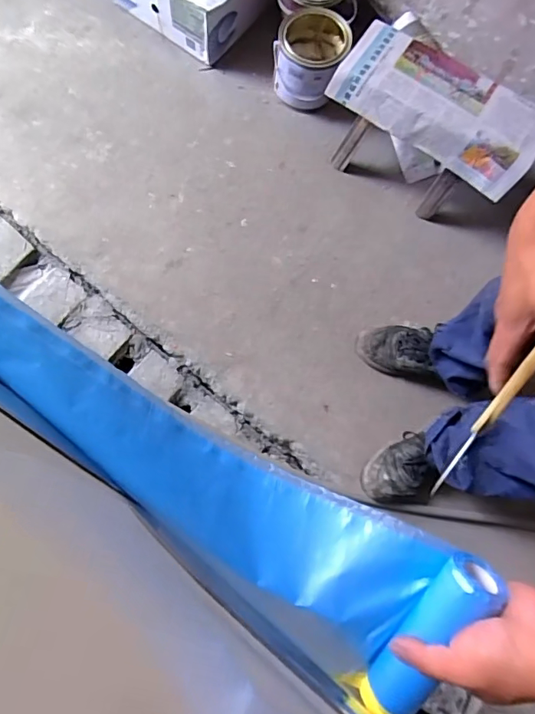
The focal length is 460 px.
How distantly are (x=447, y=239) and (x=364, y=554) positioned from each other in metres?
0.826

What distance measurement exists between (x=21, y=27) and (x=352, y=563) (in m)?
1.346

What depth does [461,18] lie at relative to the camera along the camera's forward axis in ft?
3.117

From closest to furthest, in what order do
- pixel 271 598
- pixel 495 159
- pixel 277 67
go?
1. pixel 271 598
2. pixel 495 159
3. pixel 277 67

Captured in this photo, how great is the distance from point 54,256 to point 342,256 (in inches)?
25.47

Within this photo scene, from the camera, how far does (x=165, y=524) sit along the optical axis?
0.412 meters

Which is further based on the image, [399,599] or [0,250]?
[0,250]

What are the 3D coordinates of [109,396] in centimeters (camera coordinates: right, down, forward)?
(-14.1, 3.2, 40.7)

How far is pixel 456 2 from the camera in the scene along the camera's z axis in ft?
3.124

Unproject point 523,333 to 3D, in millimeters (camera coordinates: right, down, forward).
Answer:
(206, -23, 398)

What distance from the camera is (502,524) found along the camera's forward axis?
982mm

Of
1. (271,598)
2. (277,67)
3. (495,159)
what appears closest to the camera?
(271,598)

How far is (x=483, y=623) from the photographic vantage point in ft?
1.278

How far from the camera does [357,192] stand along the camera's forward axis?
41.54 inches

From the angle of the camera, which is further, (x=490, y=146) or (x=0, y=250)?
(x=0, y=250)

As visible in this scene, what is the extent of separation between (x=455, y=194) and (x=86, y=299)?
33.93 inches

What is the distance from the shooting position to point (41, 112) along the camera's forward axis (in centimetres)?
100.7

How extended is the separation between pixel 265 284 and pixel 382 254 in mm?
274

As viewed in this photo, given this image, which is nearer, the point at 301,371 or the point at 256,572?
the point at 256,572

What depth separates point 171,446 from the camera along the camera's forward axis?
0.429 meters

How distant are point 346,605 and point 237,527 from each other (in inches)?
4.36

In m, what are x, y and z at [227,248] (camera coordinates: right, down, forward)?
(-0.092, -0.247, 1.009)

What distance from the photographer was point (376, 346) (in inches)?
38.19
